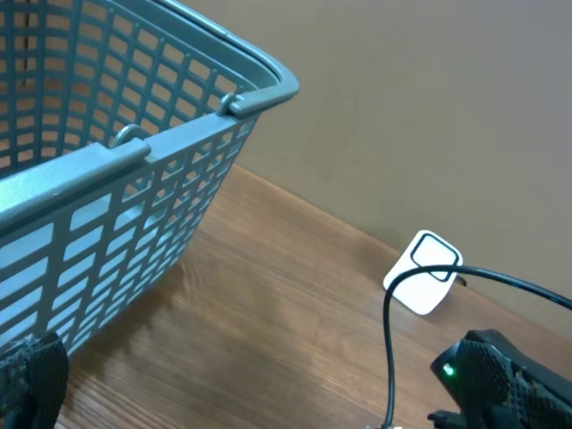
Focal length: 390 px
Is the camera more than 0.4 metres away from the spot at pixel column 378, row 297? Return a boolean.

True

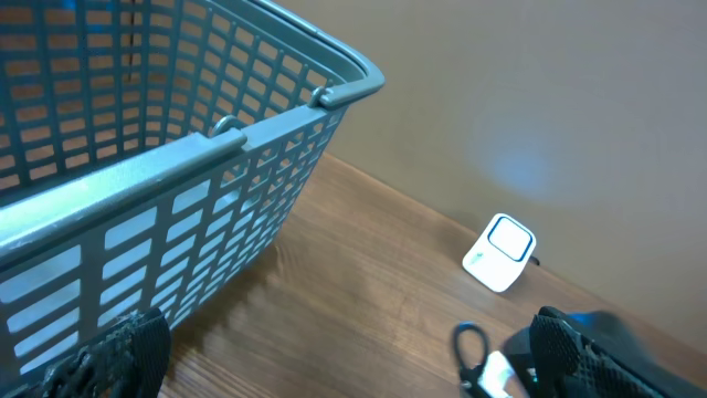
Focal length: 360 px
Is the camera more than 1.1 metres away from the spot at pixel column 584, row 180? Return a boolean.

False

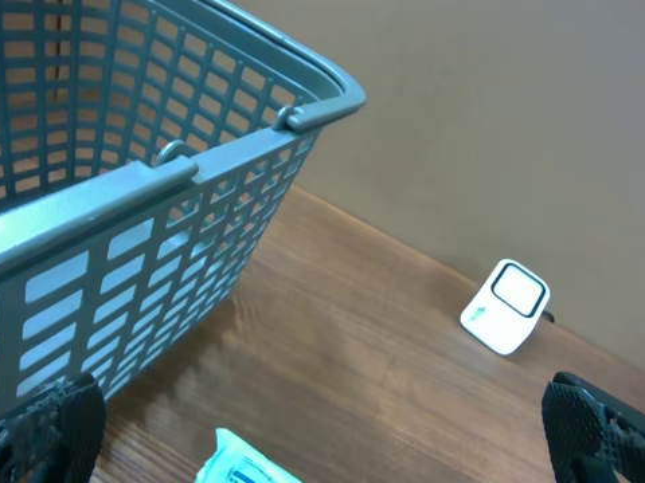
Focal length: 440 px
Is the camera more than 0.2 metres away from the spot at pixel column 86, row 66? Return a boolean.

True

